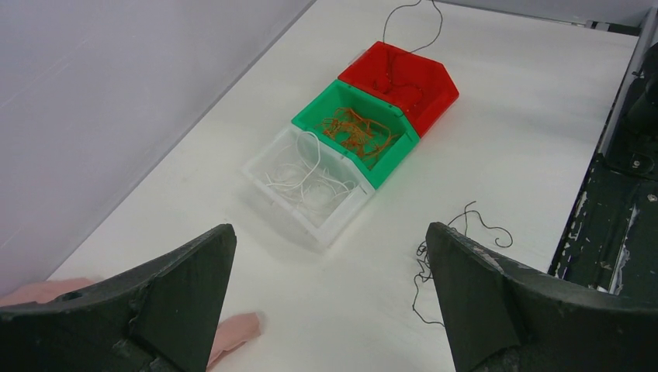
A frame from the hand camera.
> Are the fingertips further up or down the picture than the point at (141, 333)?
up
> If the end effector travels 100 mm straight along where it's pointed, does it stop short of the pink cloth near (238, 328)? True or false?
false
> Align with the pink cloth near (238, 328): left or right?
left
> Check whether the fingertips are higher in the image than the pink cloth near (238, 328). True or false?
true
